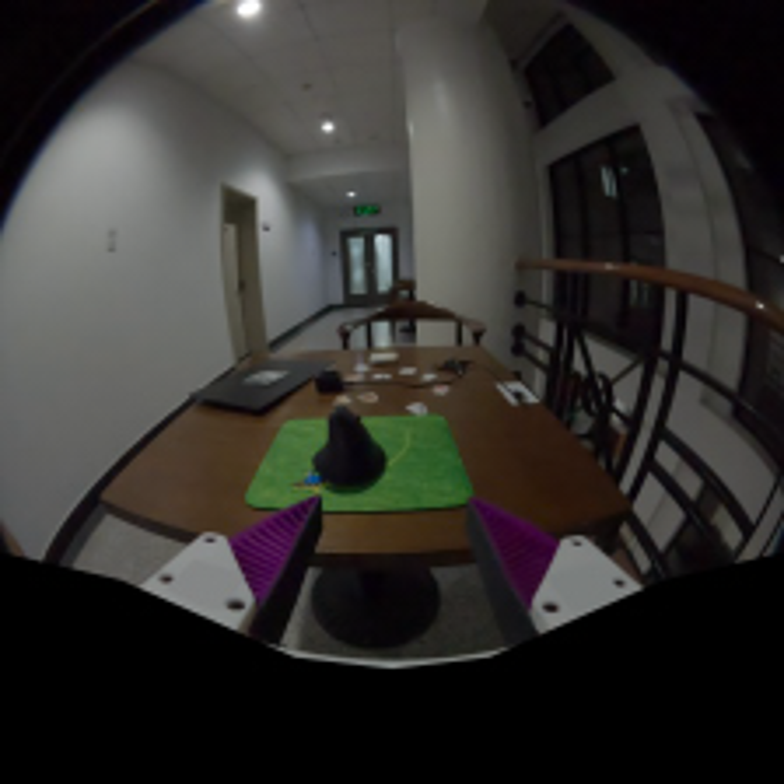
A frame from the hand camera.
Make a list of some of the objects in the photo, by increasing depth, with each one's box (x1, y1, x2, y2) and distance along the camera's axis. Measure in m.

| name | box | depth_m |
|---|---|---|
| black cone-shaped object | [312, 406, 385, 486] | 0.333 |
| green mat | [245, 416, 472, 511] | 0.365 |
| small black box | [315, 368, 343, 392] | 0.585 |
| black laptop | [192, 360, 329, 413] | 0.621 |
| wooden chair | [336, 301, 486, 350] | 1.467 |

